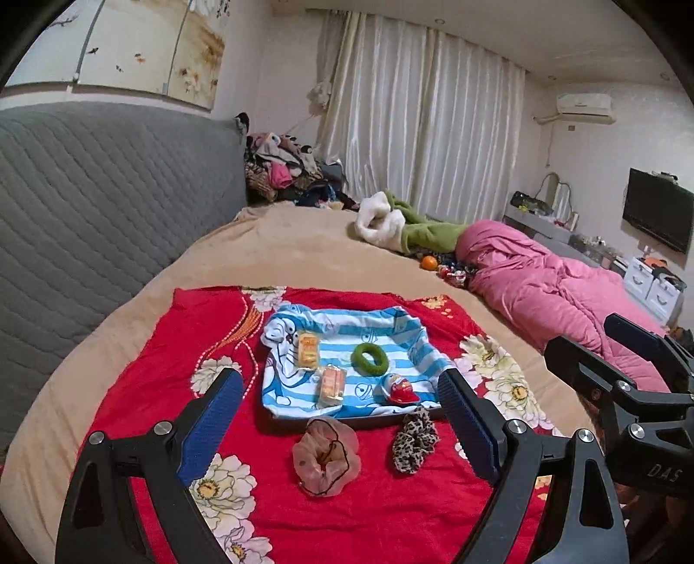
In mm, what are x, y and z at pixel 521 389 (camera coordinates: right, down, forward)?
(369, 191, 441)

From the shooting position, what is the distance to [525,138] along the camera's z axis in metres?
2.25

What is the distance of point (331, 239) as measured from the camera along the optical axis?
3.813ft

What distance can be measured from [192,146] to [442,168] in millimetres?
2416

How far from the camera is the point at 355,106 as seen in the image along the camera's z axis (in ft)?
6.95

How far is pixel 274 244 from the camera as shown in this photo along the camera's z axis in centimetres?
102.6

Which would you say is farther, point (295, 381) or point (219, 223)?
point (219, 223)

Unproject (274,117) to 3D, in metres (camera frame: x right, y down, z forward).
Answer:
(-0.675, -1.784, 2.163)

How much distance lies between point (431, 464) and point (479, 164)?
3.07m

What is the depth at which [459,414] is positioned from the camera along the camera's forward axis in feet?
0.29

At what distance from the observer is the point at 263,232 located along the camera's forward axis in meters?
1.13

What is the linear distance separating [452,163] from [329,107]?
4.587 feet

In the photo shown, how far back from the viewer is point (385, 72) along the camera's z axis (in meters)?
1.93

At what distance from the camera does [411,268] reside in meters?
1.00

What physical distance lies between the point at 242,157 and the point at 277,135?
49.5 cm

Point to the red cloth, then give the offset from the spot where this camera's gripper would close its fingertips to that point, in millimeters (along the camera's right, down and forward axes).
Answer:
(359, 511), offset (21, 230, 123)

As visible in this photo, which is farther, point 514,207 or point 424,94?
point 514,207

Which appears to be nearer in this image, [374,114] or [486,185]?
[374,114]
